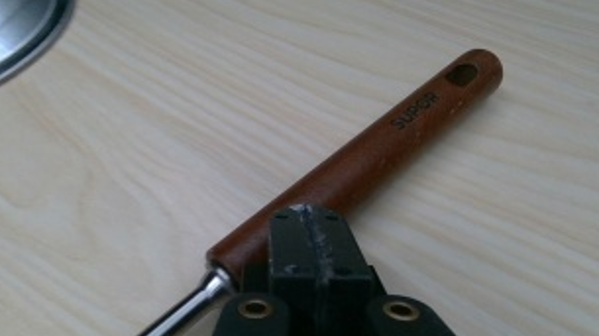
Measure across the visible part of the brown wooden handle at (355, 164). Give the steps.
Real size ≈ 1.6 cm
Opposite edges: (343, 148), (374, 188)
Size in pixels = √((374 − 343)² + (188 − 148)²) = 51 px
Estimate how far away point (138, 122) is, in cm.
15.6
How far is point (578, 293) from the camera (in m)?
0.11
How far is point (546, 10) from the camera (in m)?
0.18
